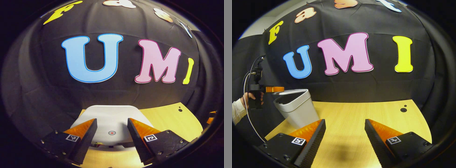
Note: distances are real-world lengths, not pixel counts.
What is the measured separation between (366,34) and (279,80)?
101.7 centimetres

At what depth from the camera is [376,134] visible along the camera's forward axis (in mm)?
83

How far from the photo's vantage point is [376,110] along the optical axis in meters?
0.573

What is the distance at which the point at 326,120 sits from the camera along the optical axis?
566 mm

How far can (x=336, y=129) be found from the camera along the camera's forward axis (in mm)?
463

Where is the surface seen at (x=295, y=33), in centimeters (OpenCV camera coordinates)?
(-41.9, -52.0, 48.5)

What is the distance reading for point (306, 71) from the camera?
628mm

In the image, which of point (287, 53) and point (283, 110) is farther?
point (287, 53)

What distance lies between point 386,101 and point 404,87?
0.707ft

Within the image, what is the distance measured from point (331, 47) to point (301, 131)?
554mm

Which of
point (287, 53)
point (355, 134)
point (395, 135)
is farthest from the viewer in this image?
point (287, 53)

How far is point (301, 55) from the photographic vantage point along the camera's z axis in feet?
1.864

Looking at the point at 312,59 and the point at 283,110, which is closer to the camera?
the point at 283,110

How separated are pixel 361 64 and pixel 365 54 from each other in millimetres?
83

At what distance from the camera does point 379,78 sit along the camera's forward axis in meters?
0.543

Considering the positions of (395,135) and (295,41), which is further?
(295,41)

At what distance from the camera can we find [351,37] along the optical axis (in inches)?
17.75

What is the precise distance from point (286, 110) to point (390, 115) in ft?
2.217

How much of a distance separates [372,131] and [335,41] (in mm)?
571

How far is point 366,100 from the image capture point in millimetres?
660

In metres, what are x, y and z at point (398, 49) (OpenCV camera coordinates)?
(0.371, -0.272, 0.411)

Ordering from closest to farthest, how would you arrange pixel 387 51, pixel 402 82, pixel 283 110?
1. pixel 283 110
2. pixel 387 51
3. pixel 402 82

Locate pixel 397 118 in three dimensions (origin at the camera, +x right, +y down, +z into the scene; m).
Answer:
(0.387, 0.269, 0.438)
